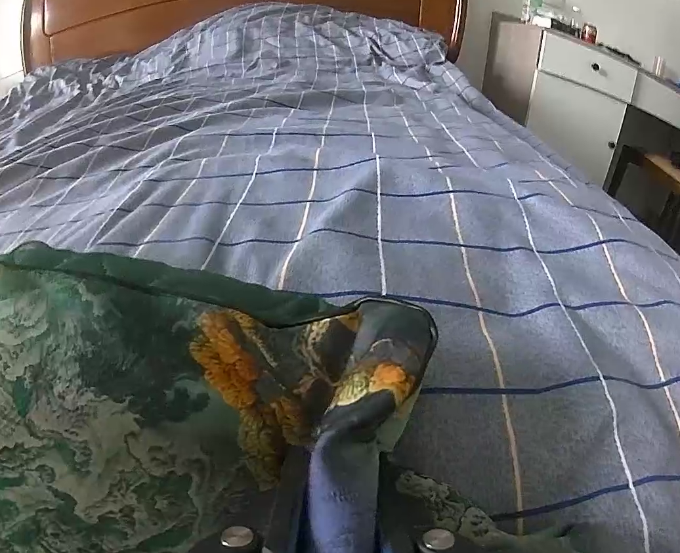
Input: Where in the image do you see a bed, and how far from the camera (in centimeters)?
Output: (570, 326), 18 centimeters
